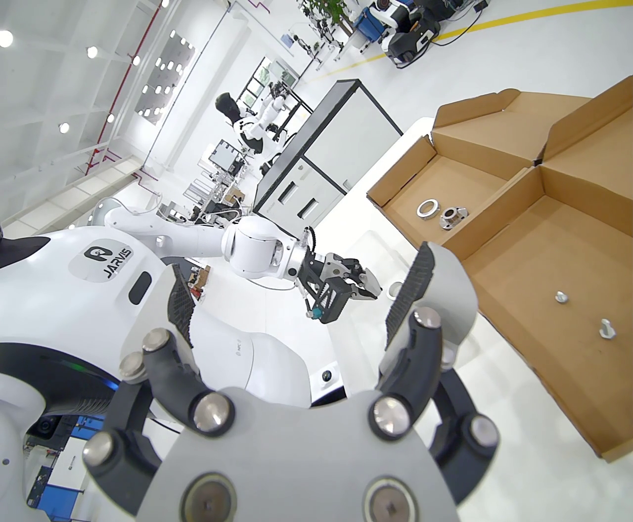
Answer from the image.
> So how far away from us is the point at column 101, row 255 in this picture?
34.6 cm
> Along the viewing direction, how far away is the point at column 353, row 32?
396.4 cm
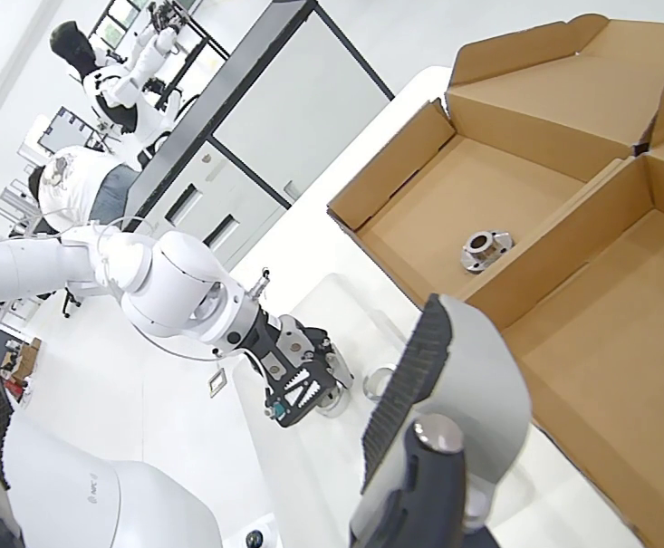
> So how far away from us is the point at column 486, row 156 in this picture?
65.5 cm
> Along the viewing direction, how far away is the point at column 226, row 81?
107.3 cm
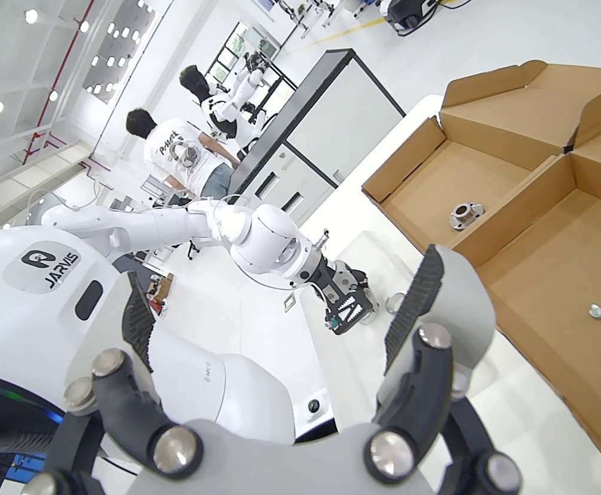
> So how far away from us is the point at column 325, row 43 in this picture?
441.0 cm
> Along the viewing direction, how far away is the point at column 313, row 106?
99.2 cm
